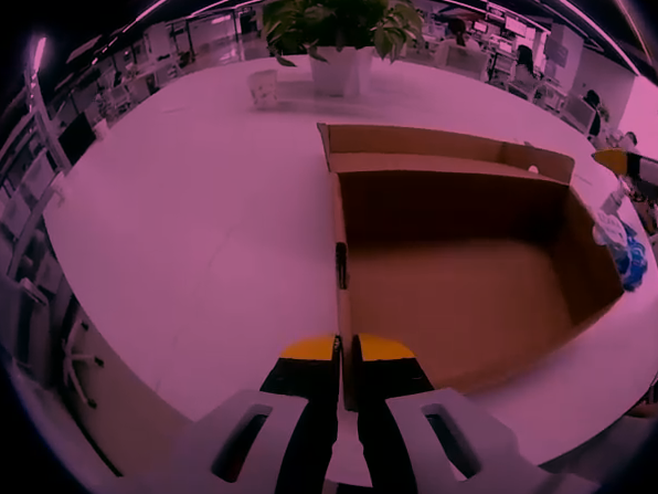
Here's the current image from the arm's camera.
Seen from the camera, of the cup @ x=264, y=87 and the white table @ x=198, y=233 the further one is the cup.
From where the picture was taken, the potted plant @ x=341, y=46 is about 0.327 m away.
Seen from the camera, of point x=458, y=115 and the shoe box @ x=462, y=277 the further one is point x=458, y=115.
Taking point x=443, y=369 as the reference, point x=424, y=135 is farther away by 0.130 m.
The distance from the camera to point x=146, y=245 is 0.244 m.
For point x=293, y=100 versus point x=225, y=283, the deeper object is point x=293, y=100.
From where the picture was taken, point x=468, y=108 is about 0.442 m away.
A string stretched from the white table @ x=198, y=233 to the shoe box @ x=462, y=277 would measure 0.292 m.
